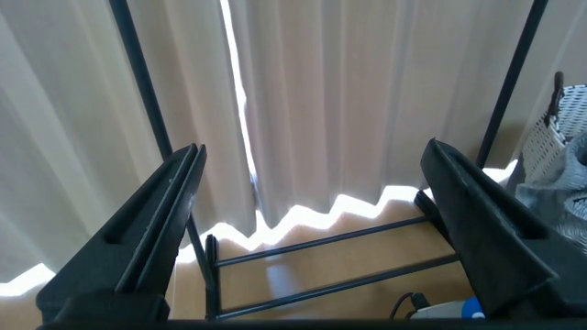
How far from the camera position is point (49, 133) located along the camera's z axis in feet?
2.259

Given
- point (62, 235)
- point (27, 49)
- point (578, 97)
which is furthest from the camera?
point (62, 235)

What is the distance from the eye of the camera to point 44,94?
622 mm

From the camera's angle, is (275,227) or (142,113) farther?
(275,227)

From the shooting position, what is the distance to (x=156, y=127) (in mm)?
532

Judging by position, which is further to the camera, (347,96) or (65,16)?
(347,96)

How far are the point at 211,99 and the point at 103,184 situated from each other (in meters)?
0.381

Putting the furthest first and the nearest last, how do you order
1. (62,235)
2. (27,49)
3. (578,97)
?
(62,235) → (578,97) → (27,49)

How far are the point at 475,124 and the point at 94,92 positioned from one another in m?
1.067

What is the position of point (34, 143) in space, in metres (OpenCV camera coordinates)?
(-0.618, -0.056, 0.719)

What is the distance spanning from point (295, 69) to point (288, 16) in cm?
11.7

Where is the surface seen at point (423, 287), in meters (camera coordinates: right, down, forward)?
(0.369, 0.335, 0.822)

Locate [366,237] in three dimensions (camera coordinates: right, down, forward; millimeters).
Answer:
(247, 230, 964)

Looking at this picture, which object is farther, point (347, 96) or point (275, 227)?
point (275, 227)

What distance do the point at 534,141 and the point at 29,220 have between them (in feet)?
4.231

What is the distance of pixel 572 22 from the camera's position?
2.660 feet

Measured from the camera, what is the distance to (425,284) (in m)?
0.829

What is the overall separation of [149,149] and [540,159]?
880 millimetres

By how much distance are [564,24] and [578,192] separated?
2.116 feet

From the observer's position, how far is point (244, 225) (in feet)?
3.181

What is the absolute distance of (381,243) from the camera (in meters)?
0.944

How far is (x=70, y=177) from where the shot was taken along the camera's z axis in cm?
77.7

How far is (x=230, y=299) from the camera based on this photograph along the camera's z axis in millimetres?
841
